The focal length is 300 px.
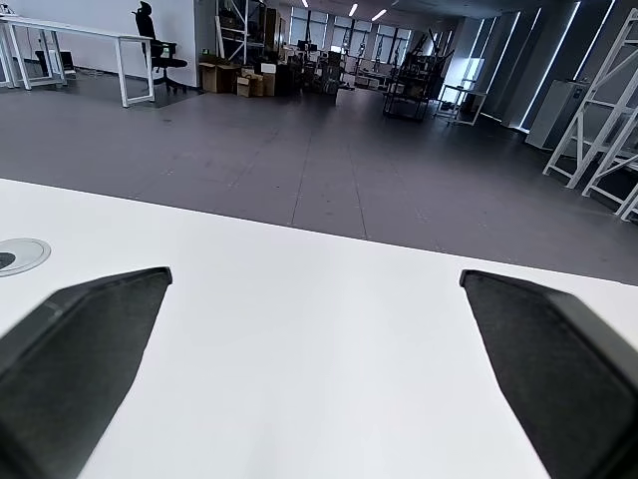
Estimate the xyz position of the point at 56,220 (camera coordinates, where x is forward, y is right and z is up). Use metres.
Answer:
(0.331, -0.288, 0.039)

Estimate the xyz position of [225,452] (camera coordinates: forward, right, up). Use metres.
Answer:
(0.183, -0.056, -0.119)

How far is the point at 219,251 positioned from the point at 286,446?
209mm

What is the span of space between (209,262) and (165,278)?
0.225 meters

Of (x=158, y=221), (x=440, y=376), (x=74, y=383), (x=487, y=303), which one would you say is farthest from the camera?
(x=158, y=221)

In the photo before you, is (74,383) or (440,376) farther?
(440,376)

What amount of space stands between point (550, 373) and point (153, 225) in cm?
38.2

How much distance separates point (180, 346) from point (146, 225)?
0.183 metres

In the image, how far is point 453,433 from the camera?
0.212m

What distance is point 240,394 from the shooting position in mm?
212

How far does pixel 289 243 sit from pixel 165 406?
0.712 ft

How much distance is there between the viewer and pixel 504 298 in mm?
79

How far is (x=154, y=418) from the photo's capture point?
19.0 cm

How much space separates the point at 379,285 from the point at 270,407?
174 millimetres

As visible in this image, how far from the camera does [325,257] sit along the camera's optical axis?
0.360 m

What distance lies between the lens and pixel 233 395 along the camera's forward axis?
211 millimetres

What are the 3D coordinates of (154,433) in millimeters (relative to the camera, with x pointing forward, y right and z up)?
(183, -100, -108)

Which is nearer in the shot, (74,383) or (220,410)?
(74,383)

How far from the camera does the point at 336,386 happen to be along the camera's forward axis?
9.06 inches

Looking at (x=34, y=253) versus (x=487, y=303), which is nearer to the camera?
(x=487, y=303)

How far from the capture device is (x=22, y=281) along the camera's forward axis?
258 millimetres

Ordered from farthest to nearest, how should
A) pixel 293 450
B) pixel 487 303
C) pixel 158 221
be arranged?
pixel 158 221 > pixel 293 450 > pixel 487 303

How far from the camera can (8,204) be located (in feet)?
1.113
